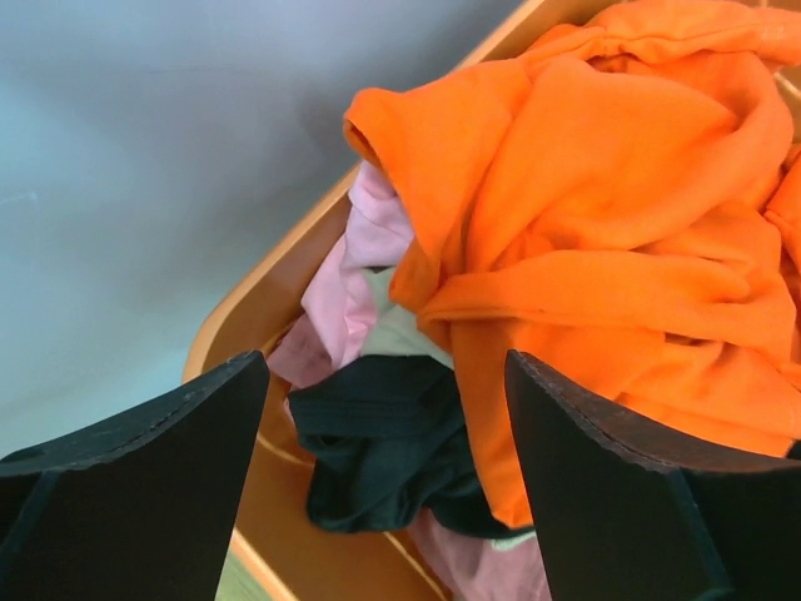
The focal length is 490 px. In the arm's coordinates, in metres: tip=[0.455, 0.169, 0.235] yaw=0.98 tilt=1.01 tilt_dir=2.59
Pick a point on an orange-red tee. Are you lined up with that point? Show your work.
Orange-red tee: at (601, 249)
Going straight down, the gripper lands at: (397, 361)
Error right in the picture ≈ 0.069 m
Error up in the picture ≈ 0.034 m
Picture right, in the arm's axes = (cos(yaw), sin(yaw)) = (cos(0.98), sin(0.98)) = (0.557, 0.830)
Picture up, in the arm's axes = (-sin(yaw), cos(yaw)) = (-0.830, 0.557)
Move = error right · picture right + error up · picture up = 0.069 · (0.557, 0.830) + 0.034 · (-0.830, 0.557) = (0.010, 0.076) m
Goal = tip + move = (0.455, 0.169) + (0.010, 0.076) = (0.465, 0.245) m
Distance to move = √(0.010² + 0.076²) = 0.077 m
Lined up (within 0.02 m)? 0.077 ≥ 0.02, so no
